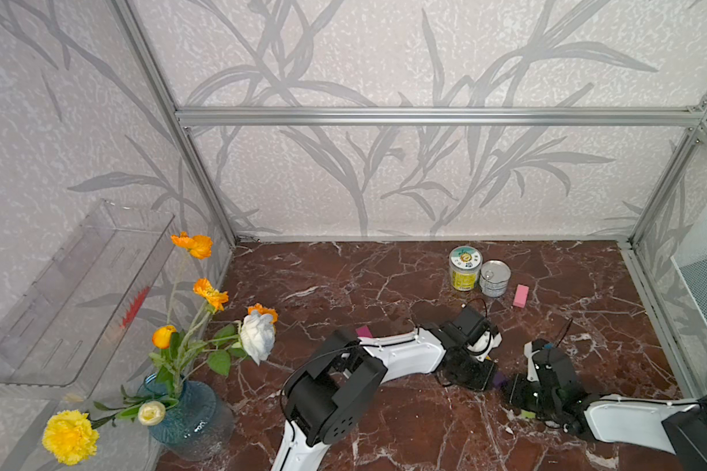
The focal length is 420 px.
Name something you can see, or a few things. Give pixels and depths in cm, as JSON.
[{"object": "yellow green labelled tin can", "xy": [464, 260], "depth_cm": 106.9}, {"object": "silver tin can", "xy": [495, 273], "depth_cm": 107.9}]
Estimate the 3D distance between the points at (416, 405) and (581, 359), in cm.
40.0
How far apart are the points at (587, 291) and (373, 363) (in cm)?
77.0
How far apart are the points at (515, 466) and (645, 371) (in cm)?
38.8
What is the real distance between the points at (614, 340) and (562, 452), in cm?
32.1
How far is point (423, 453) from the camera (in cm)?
85.7
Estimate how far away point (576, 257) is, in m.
1.196
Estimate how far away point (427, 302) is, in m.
1.094
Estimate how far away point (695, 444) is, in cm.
46.1
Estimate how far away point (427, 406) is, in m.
0.917
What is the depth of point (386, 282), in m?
1.138
